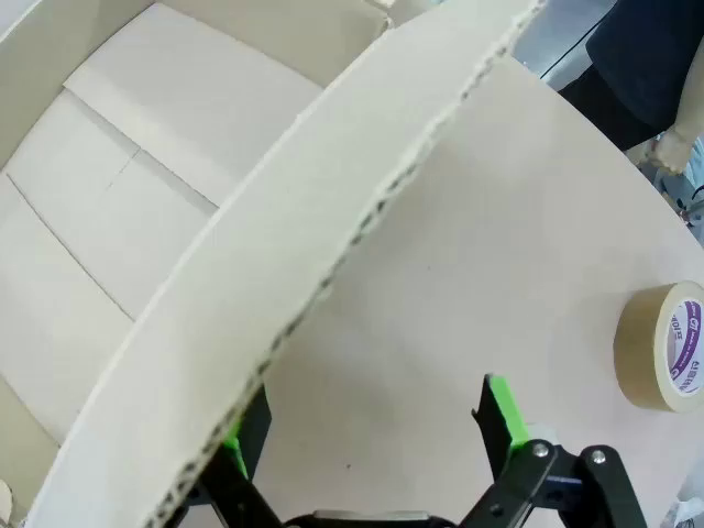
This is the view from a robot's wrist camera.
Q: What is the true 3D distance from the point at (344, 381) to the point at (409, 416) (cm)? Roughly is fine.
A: Close to 5 centimetres.
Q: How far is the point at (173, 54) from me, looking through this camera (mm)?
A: I'd estimate 275 millimetres.
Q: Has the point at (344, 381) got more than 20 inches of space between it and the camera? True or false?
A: False.
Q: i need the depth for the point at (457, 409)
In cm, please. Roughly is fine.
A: Roughly 25 centimetres.
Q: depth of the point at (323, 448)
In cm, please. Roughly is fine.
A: I'd say 24 centimetres.
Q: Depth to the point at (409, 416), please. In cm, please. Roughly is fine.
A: About 25 centimetres from the camera.
